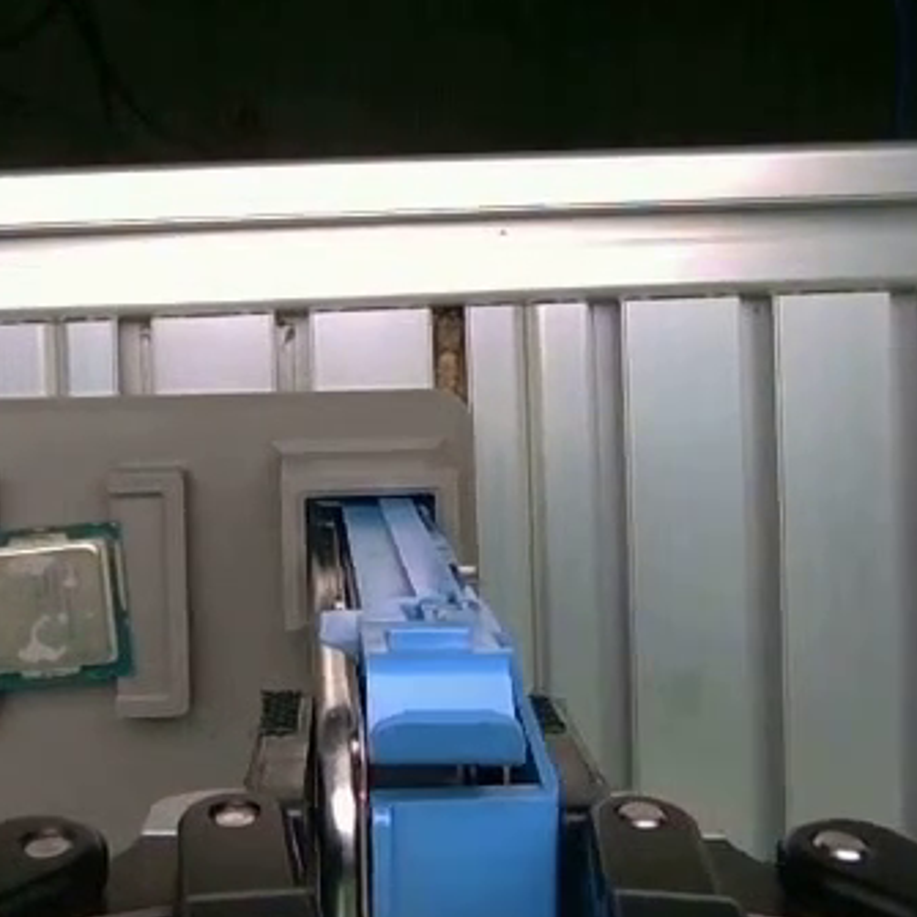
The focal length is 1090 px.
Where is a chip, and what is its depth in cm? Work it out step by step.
Position in the image: (42, 606)
Edge pixels: (41, 529), (56, 682)
Apparent span = sqrt((56 - 41)^2 + (682 - 529)^2) = 154 px
Physical span: about 3.6 cm
Depth = focal length * physical span / apparent span = 1090 * 3.6 / 154 = 25.5 cm
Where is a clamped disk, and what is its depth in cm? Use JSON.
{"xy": [444, 729], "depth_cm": 11.8}
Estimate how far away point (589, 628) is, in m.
0.278
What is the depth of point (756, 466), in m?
0.279
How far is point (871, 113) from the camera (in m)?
1.129
